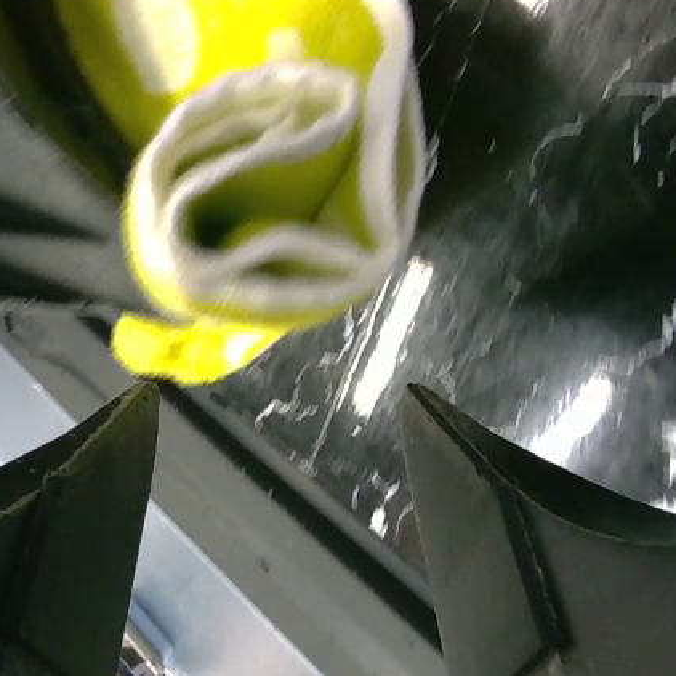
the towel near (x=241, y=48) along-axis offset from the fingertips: 5.9 centimetres
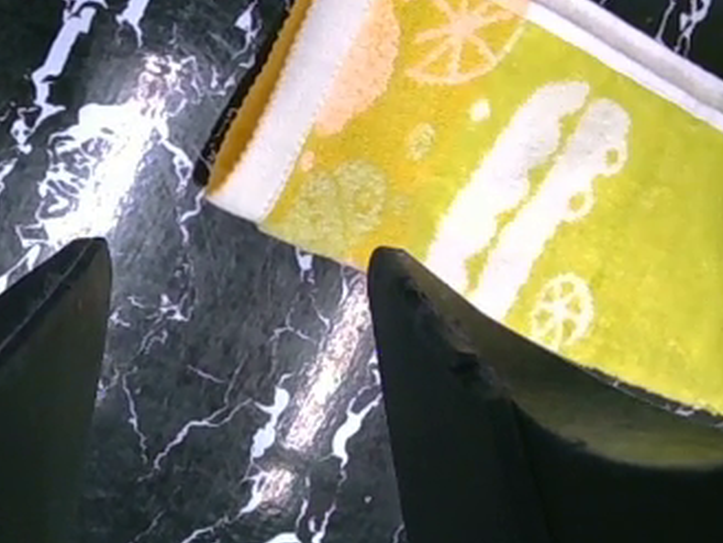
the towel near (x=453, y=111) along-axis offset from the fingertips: 12.8 centimetres
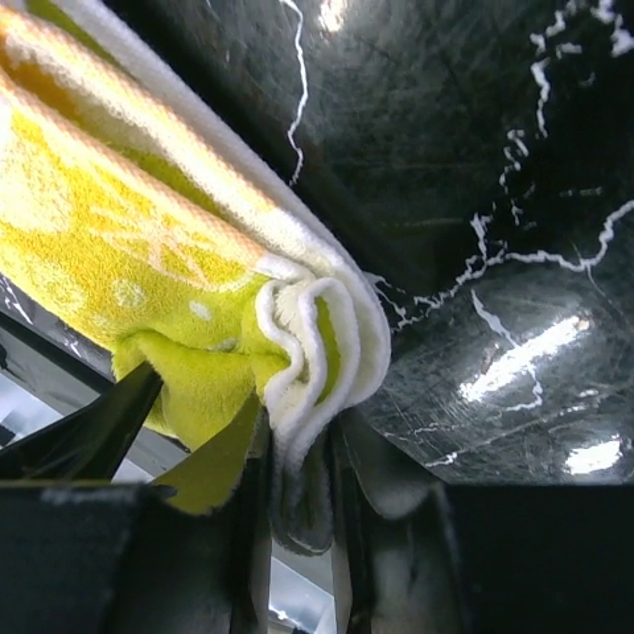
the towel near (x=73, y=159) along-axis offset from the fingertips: 2.7 centimetres
